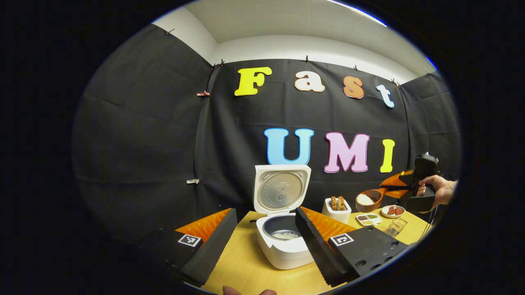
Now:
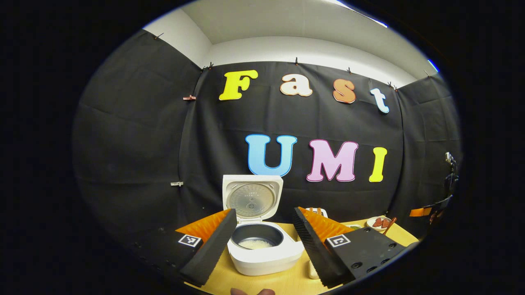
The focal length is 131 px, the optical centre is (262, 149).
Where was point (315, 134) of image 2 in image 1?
[330, 127]
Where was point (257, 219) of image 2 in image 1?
[285, 211]
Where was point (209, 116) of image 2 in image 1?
[225, 111]
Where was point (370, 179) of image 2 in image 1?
[381, 170]
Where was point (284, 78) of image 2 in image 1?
[297, 74]
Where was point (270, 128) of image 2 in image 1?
[288, 121]
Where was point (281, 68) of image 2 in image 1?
[293, 65]
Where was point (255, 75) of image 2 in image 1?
[269, 72]
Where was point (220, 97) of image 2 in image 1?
[236, 93]
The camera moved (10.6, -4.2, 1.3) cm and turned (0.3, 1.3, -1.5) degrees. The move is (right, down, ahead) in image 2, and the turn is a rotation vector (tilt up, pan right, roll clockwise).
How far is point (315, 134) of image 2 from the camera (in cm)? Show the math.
In image 1: (330, 127)
Lens distortion: too large to triangulate
Depth ≈ 78.9 cm
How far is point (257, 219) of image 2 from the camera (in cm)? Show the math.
In image 1: (285, 211)
Lens distortion: too large to triangulate
Depth ≈ 51.5 cm
